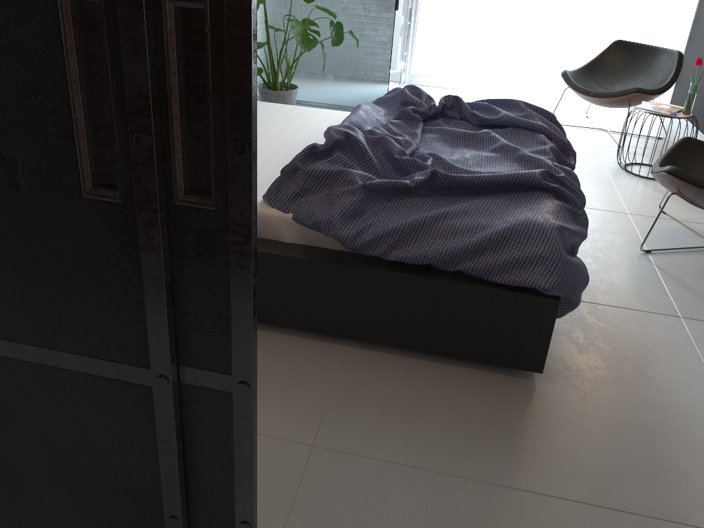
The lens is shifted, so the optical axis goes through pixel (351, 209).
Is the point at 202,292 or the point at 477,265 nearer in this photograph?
the point at 202,292

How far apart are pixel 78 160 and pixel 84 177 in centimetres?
2

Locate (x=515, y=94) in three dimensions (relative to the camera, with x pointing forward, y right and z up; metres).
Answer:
(5.93, 1.60, 1.13)

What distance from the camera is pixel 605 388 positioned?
2.09 metres

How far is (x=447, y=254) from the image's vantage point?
2013 mm

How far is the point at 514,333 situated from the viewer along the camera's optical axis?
2040 mm

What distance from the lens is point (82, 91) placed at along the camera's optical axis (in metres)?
0.80

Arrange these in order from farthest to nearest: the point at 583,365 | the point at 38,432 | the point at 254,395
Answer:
the point at 583,365 → the point at 38,432 → the point at 254,395

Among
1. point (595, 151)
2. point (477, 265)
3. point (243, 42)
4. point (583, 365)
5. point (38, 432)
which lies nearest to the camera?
point (243, 42)

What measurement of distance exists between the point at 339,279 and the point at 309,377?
0.34 meters

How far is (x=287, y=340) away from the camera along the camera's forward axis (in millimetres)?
2212

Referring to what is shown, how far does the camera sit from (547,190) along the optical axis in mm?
2304

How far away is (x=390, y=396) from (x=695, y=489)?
0.91 meters

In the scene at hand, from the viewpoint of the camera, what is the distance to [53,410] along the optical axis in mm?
1051

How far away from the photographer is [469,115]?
2986mm

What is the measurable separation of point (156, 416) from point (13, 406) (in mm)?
281

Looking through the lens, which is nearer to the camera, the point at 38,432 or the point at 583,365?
the point at 38,432

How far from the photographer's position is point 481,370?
2128 millimetres

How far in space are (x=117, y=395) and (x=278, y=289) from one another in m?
1.17

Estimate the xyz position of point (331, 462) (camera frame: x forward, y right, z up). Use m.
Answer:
(1.72, -0.06, -0.72)

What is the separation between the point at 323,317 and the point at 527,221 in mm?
788

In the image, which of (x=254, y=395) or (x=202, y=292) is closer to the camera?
(x=202, y=292)

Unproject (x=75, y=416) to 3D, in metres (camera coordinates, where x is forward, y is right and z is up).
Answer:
(1.04, -0.47, -0.36)
